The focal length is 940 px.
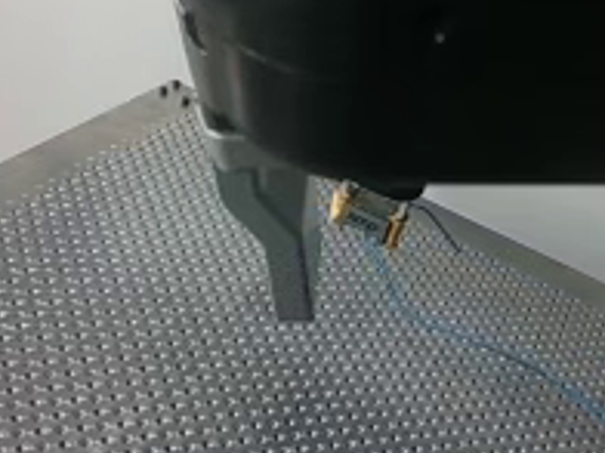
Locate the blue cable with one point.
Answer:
[486, 343]

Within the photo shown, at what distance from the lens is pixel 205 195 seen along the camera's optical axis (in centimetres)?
99.8

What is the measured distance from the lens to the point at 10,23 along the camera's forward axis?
72.30 inches

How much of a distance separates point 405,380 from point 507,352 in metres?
0.133

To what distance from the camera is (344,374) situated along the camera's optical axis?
32.23 inches

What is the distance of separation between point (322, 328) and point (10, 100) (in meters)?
1.248

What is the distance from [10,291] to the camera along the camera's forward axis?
801 mm

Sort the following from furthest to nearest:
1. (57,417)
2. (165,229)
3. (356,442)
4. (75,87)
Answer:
(75,87) → (165,229) → (356,442) → (57,417)

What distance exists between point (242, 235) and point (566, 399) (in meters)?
0.358

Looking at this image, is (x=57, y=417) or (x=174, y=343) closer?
(x=57, y=417)

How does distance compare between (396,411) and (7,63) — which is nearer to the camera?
(396,411)

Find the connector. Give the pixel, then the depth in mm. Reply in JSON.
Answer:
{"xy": [368, 220], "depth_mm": 811}

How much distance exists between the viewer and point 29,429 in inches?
26.91

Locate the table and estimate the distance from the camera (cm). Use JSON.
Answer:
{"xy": [54, 377], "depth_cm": 73.1}

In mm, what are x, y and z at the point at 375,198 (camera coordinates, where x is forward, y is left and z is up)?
(810, -63, 24)

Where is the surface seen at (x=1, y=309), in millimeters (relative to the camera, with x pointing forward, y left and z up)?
(780, 237, -67)

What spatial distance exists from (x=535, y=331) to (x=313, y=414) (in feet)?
0.981

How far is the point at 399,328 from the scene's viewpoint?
0.893m

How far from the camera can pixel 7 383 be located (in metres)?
0.716

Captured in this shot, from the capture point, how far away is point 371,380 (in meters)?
0.820
